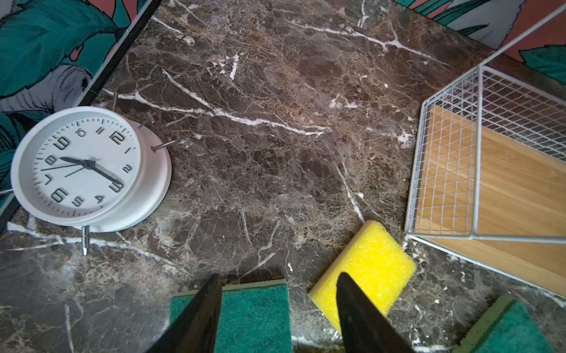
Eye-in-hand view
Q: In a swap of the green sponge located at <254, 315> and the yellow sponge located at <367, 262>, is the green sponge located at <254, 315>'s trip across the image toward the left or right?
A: right
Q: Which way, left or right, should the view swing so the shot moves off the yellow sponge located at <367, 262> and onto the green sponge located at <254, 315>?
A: left
